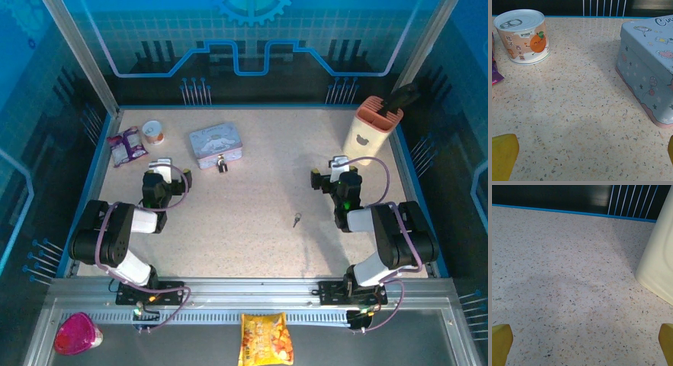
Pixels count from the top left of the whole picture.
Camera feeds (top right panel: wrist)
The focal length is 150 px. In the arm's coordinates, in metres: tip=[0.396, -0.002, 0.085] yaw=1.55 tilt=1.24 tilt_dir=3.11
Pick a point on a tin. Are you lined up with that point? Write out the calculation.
Tin: pixel (668, 73)
Where the gripper would land, going straight down: (589, 175)
Error right in the image ≈ 0.071 m
Error up in the image ≈ 0.069 m
Image right, in the arm's axes = (cos(yaw), sin(yaw)) = (cos(1.55), sin(1.55)) = (0.021, 1.000)
Image up, in the arm's axes = (-sin(yaw), cos(yaw)) = (-1.000, 0.021)
Move = error right × image right + error up × image up = 0.071 × (0.021, 1.000) + 0.069 × (-1.000, 0.021) = (-0.068, 0.072) m
New position = tip + move = (0.396, -0.002) + (-0.068, 0.072) = (0.328, 0.070) m
Distance to move = √((-0.068)² + 0.072²) = 0.099 m
Lined up (within 0.02 m)? 0.099 ≥ 0.02, so no
